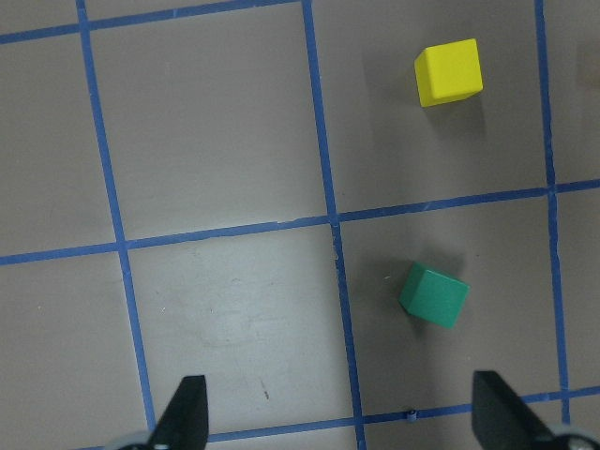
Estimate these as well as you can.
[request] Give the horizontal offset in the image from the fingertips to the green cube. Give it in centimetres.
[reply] Best guess: 12.3 cm to the right.
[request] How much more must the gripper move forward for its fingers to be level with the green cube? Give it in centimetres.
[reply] It's 28.5 cm.
